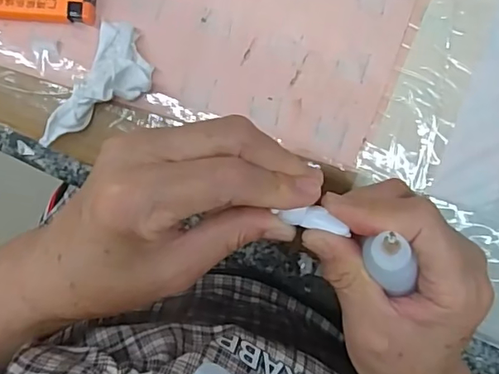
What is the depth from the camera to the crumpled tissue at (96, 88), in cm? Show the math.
Opposite edges: (117, 22), (48, 146)
True size parallel to the image plane ~ 8.2 cm
Apparent size = sqrt((117 - 48)**2 + (146 - 22)**2) = 142 px
Focal length ~ 500 px
Distance from the camera = focal length * true size / apparent size = 500 * 8.2 / 142 = 28.9 cm
